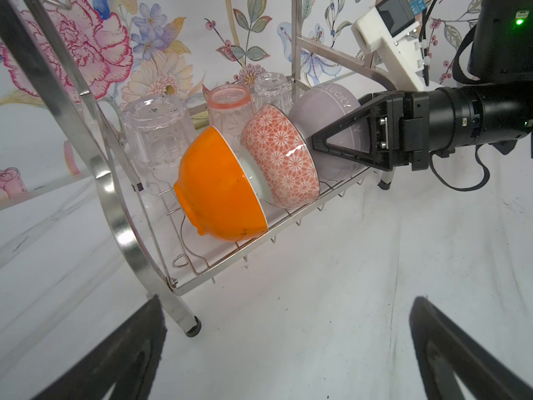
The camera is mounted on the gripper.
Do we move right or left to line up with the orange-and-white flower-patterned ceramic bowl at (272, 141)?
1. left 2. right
1
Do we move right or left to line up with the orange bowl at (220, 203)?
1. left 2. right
1
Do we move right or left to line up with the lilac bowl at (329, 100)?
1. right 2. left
1
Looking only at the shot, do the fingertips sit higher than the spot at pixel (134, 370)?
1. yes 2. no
1
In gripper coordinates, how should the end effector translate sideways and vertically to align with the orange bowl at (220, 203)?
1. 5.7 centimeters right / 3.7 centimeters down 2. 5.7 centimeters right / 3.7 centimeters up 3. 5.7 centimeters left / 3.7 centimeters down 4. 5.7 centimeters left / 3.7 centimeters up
3
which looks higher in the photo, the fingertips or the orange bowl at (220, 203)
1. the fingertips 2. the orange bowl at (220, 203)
2
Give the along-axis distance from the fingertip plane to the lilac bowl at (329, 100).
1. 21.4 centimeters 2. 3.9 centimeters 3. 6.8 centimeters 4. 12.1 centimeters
1
